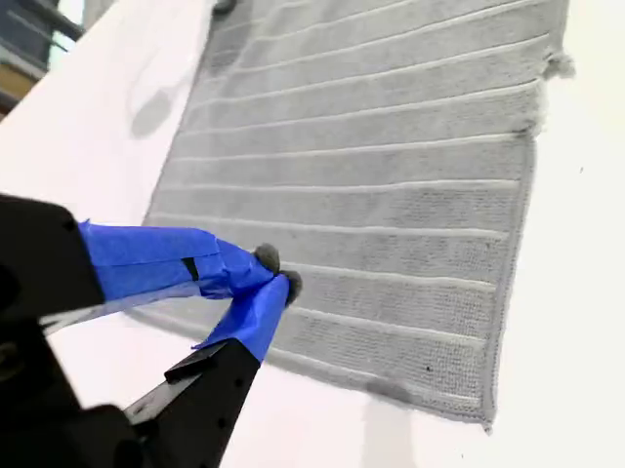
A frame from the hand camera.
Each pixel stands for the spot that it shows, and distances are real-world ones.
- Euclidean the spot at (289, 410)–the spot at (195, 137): 246 mm
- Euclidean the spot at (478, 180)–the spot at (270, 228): 134 mm
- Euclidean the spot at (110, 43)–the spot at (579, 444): 638 mm
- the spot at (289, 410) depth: 239 mm
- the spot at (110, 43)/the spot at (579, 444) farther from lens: the spot at (110, 43)
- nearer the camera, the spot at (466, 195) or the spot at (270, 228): the spot at (466, 195)
